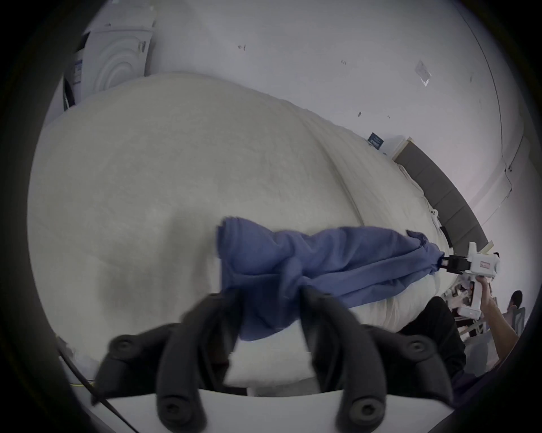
> Which of the spot at (304, 234) and the spot at (330, 124) is the camera farther from? Answer in a sentence.
The more distant is the spot at (330, 124).
> Farther one, the spot at (311, 126) or the spot at (375, 188)? Answer in a sentence.
The spot at (311, 126) is the farther one.
> The spot at (358, 205) closer than the spot at (192, 292)?
No.
